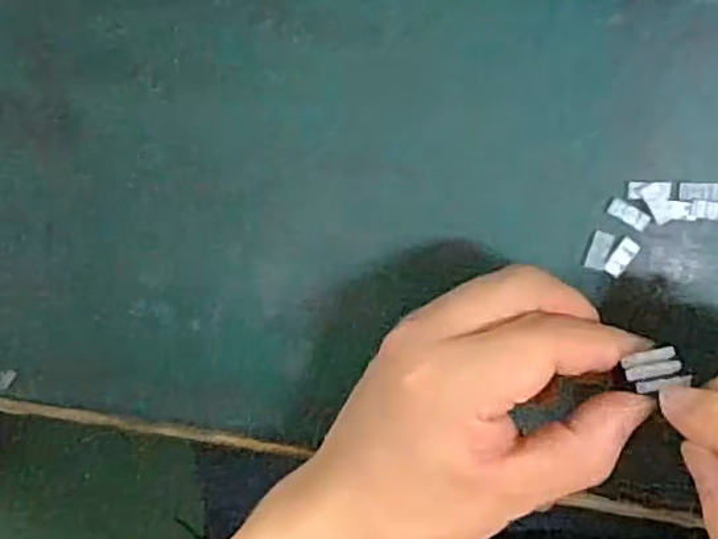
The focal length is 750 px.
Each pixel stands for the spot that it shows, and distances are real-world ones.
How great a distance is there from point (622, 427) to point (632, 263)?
7.8 cm

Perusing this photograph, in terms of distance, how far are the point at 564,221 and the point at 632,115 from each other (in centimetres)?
4.8

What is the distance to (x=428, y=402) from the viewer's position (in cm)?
23.5

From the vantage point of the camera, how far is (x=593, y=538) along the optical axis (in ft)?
1.379

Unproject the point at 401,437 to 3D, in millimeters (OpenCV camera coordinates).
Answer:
(14, 54, 243)

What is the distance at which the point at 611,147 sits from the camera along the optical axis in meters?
0.298

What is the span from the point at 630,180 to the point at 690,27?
0.202 ft

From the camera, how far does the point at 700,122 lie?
11.57 inches

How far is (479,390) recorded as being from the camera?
0.235 metres

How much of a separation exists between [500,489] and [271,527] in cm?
9.3

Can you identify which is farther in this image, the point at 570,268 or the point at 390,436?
the point at 570,268

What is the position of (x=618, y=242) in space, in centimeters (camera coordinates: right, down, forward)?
(10.4, -1.1, 30.2)

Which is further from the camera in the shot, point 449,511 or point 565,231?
point 565,231

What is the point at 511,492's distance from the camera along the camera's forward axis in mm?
252

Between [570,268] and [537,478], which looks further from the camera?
[570,268]

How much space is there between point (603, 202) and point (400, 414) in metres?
0.126

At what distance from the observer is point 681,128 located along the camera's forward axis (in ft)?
0.967

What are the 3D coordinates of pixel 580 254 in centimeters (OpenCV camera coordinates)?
(8.9, -0.6, 30.5)

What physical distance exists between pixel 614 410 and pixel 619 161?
0.103 m

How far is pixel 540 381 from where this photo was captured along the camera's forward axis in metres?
0.246

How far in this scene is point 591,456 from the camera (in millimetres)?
248
